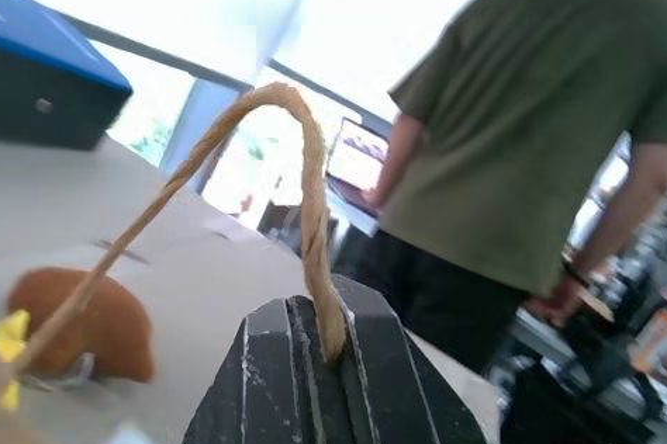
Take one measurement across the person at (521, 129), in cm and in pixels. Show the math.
True size ≈ 53.7 cm
Edge pixels: (426, 55), (640, 222)
Apparent size = √((640 - 426)² + (222 - 55)²) = 271 px
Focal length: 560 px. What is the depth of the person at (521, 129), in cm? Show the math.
Depth = focal length · true size / apparent size = 560 · 53.7 / 271 = 111.0 cm
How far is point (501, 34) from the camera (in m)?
1.06
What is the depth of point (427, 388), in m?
0.07
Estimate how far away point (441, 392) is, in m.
0.07
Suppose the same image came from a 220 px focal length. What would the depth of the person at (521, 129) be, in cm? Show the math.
Depth = focal length · true size / apparent size = 220 · 53.7 / 271 = 43.6 cm
